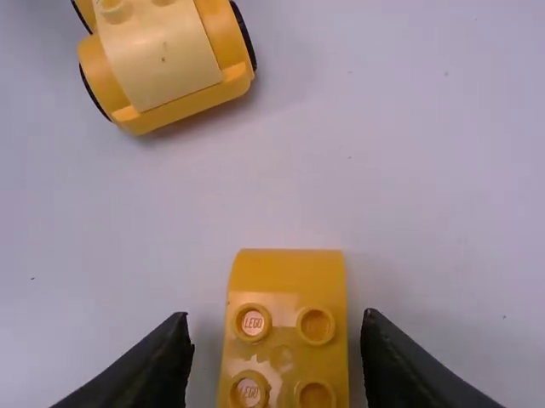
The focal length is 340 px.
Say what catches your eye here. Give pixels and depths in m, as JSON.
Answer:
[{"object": "curved yellow brick", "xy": [285, 293], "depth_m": 0.085}]

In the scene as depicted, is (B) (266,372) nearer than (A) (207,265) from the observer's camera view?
Yes

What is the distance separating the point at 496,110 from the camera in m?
0.121

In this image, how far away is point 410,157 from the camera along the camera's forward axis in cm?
11.9

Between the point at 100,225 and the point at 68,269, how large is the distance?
1.9cm

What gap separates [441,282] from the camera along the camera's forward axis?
10.3 cm

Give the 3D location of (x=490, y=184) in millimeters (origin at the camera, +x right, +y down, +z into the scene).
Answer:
(73, -8, 112)

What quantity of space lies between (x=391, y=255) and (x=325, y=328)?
39 mm

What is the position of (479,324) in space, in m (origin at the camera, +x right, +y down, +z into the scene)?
(0.060, 0.034, 0.097)

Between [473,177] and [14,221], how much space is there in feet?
0.566

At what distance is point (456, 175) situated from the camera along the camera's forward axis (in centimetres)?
11.4

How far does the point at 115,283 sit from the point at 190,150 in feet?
0.185

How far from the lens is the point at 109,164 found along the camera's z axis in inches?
5.30

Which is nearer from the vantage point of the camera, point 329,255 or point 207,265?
point 329,255

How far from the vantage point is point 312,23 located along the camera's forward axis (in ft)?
0.485

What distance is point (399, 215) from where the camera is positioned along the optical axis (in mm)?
112

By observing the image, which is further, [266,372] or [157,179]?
[157,179]

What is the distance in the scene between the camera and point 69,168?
137 mm
